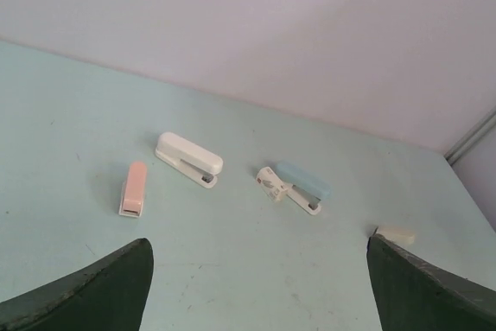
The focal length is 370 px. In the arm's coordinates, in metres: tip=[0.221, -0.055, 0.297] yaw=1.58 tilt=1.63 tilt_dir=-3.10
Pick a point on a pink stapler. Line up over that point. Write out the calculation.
Pink stapler: pixel (132, 193)
Spot straight below the gripper: below the picture
Error right in the picture ~ -0.066 m
Error up in the picture ~ 0.235 m
Picture right, in the arm's axes = (cos(yaw), sin(yaw)) = (cos(1.58), sin(1.58)) = (-0.009, 1.000)
Picture up, in the arm's axes = (-sin(yaw), cos(yaw)) = (-1.000, -0.009)
Move = error right * picture right + error up * picture up = -0.066 * (-0.009, 1.000) + 0.235 * (-1.000, -0.009) = (-0.234, -0.068) m
Goal = tip + move = (0.221, -0.055) + (-0.234, -0.068) = (-0.013, -0.123) m
Distance to move = sqrt((-0.234)**2 + (-0.068)**2) = 0.244 m
Lined up before moving (within 0.02 m)? 0.244 >= 0.02, so no
